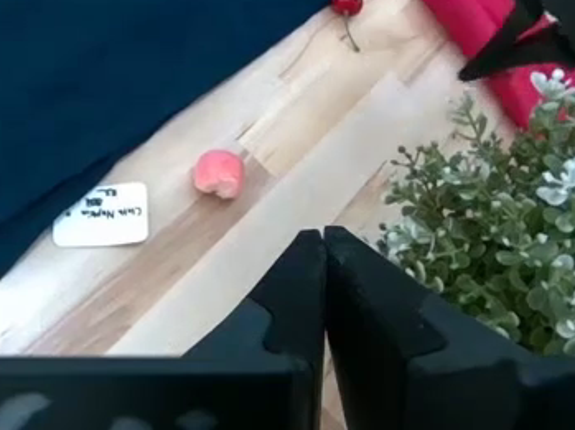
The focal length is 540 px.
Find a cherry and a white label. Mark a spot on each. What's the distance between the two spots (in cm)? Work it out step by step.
Cherry: at (348, 2), depth ≈ 42.7 cm
White label: at (106, 219), depth ≈ 29.4 cm
Gap across the image ≈ 22.0 cm
Depth gap = 42.7 - 29.4 = 13.3 cm
Straight-line distance = sqrt(gap across the image^2 + depth gap^2) = sqrt(22.0^2 + 13.3^2) = 25.7 cm
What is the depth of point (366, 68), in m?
0.421
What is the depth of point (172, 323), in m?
0.285
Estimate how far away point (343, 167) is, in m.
0.372
